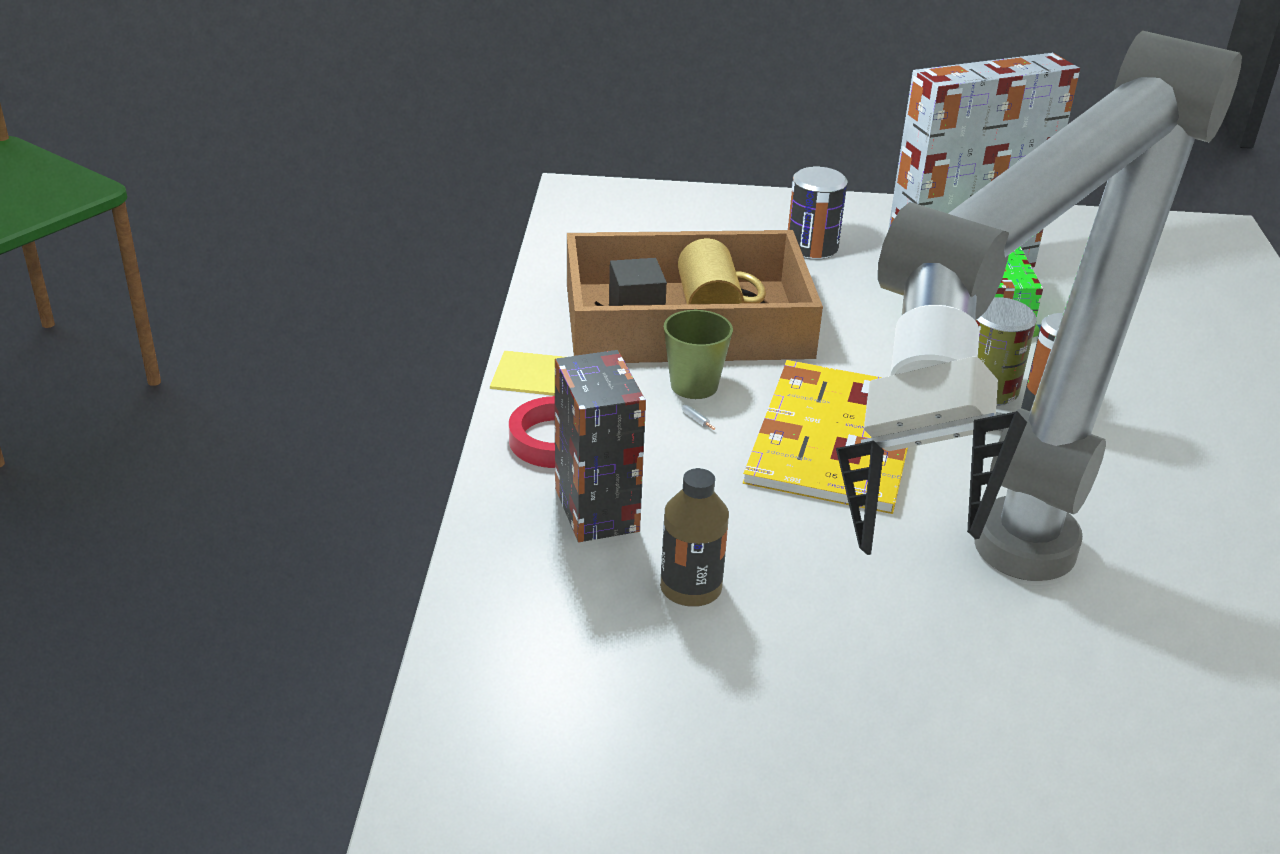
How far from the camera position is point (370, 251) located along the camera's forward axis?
138.25 inches

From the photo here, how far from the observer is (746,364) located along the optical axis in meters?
1.687

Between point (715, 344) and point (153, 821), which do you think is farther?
point (153, 821)

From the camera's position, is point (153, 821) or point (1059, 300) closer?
point (1059, 300)

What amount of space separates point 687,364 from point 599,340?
5.13 inches

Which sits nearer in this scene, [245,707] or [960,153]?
[960,153]

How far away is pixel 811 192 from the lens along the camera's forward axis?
6.079 feet

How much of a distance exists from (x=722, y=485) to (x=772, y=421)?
0.397 ft

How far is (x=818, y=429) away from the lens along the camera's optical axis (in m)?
1.555

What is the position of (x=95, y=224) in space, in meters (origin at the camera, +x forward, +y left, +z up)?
(3.578, 1.419, 0.528)

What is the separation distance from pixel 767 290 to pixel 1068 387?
23.70 inches

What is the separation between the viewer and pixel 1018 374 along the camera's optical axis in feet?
5.285

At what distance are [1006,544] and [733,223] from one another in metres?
0.784

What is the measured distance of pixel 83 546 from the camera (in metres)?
2.549

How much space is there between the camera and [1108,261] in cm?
125.7

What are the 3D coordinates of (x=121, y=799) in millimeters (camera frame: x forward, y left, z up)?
(2082, 786, -565)

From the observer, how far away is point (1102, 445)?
1.329 m
